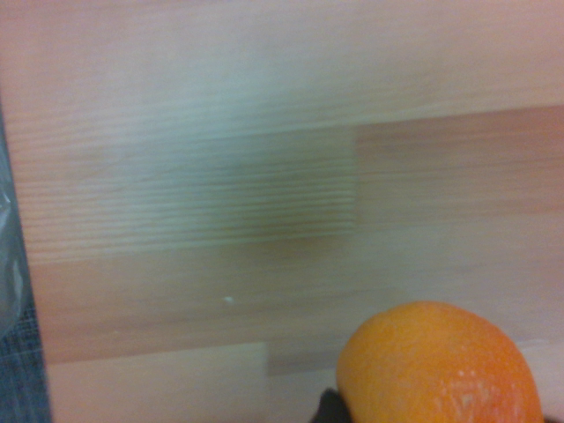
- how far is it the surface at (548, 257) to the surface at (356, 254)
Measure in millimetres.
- Roughly 78 mm.
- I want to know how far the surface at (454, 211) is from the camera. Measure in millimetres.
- Roughly 212 mm.
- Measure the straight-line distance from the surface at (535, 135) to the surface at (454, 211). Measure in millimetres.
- Roughly 41 mm.
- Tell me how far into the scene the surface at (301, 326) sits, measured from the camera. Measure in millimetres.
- Roughly 220 mm.
